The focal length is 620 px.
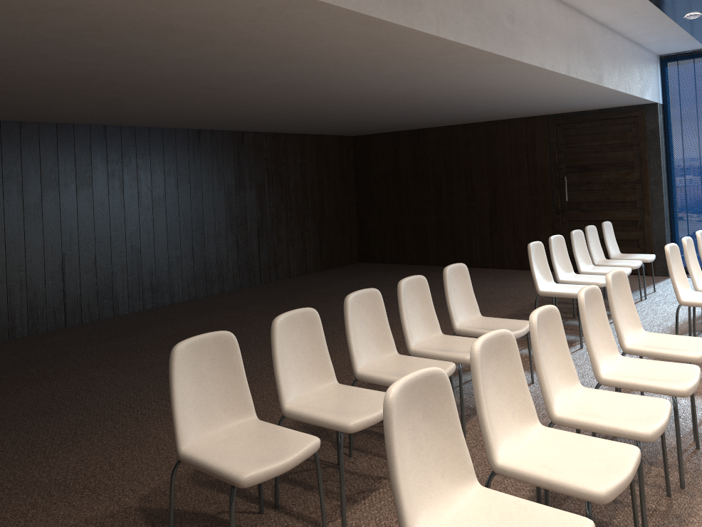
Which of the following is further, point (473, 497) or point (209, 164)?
point (209, 164)

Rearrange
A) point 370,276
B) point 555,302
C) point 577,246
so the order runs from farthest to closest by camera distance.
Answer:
point 370,276, point 577,246, point 555,302

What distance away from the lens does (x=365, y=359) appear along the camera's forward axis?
150 inches

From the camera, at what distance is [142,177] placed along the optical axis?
27.4 ft

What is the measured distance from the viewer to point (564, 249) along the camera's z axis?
6625mm

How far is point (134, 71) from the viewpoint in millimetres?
4465

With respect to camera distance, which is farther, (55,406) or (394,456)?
(55,406)

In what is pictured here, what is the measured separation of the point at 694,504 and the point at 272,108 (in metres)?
5.51

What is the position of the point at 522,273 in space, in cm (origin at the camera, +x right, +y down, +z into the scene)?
(270, 14, 991)

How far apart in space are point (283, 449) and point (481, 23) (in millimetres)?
3168

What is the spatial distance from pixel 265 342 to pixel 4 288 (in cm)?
313

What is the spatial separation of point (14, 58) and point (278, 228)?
22.0 feet

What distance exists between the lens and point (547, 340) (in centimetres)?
315

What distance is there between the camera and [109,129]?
793 centimetres

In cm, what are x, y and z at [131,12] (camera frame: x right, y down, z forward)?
(-110, -124, 296)

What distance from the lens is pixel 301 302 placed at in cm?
848

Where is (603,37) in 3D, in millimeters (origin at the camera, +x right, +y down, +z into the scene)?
(2786, -2473, 6590)

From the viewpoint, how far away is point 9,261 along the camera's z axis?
7112 mm

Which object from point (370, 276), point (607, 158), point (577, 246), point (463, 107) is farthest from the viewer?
point (370, 276)

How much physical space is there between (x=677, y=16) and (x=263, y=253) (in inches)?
268

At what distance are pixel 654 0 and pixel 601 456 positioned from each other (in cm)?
401

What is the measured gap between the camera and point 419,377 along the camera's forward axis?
2.21 meters

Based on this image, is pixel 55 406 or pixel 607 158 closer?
pixel 55 406
